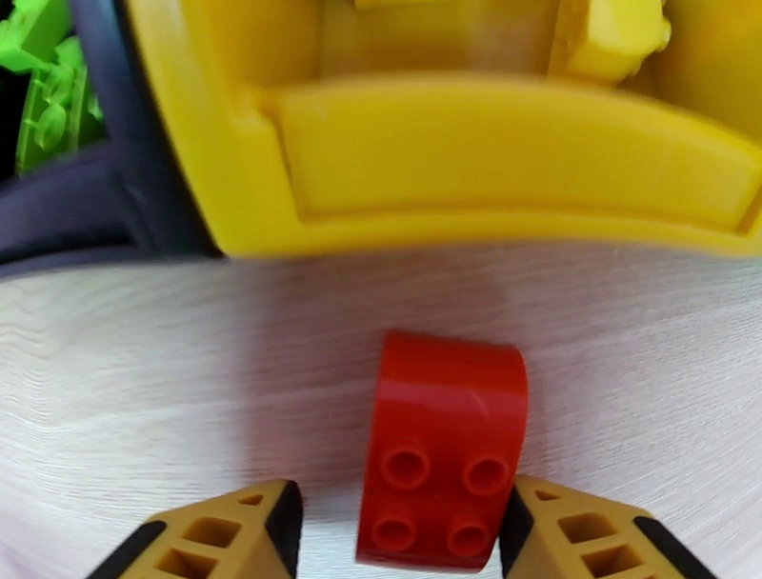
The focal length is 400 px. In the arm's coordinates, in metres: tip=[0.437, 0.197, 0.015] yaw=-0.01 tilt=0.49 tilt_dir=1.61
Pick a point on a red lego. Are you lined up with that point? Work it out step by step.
Red lego: at (443, 448)
Spot straight below the gripper: (401, 498)
Gap right in the image ≈ 0.009 m
Gap up in the image ≈ 0.020 m
Image right, in the arm's axes = (cos(yaw), sin(yaw)) = (cos(-0.01), sin(-0.01)) = (1.000, -0.010)
Image up, in the arm's axes = (-sin(yaw), cos(yaw)) = (0.010, 1.000)
Move = gap right * image right + gap up * image up = 0.009 * (1.000, -0.010) + 0.020 * (0.010, 1.000) = (0.009, 0.020) m
New position = tip + move = (0.437, 0.197) + (0.009, 0.020) = (0.446, 0.217) m
Length of the move = sqrt(0.009^2 + 0.020^2) = 0.022 m
Lined up (within 0.02 m)? 0.022 >= 0.02, so no
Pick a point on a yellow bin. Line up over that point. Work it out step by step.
Yellow bin: at (496, 162)
Spot straight below the gripper: (401, 498)
Gap right in the image ≈ 0.013 m
Gap up in the image ≈ 0.066 m
Image right, in the arm's axes = (cos(yaw), sin(yaw)) = (cos(-0.01), sin(-0.01)) = (1.000, -0.010)
Image up, in the arm's axes = (-sin(yaw), cos(yaw)) = (0.010, 1.000)
Move = gap right * image right + gap up * image up = 0.013 * (1.000, -0.010) + 0.066 * (0.010, 1.000) = (0.014, 0.066) m
New position = tip + move = (0.437, 0.197) + (0.014, 0.066) = (0.451, 0.263) m
Length of the move = sqrt(0.014^2 + 0.066^2) = 0.067 m
Lined up to begin with (within 0.02 m)? 0.067 >= 0.02, so no
